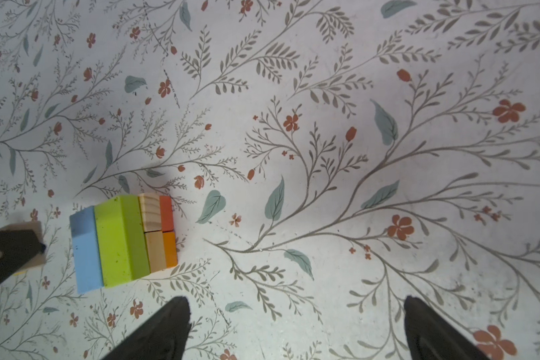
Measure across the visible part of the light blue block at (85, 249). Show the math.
Actual size ≈ 6.0 cm
Edge pixels: (81, 210), (90, 290)
Apparent size = √((90 - 81)² + (290 - 210)²) = 81 px
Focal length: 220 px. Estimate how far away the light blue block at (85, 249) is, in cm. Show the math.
Distance = focal length × actual size / apparent size = 220 × 6.0 / 81 = 16.3 cm
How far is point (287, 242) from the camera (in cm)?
17.0
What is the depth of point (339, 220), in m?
0.160
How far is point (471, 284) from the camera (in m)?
0.133
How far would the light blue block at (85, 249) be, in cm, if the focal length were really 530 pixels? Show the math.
Distance = focal length × actual size / apparent size = 530 × 6.0 / 81 = 39.3 cm
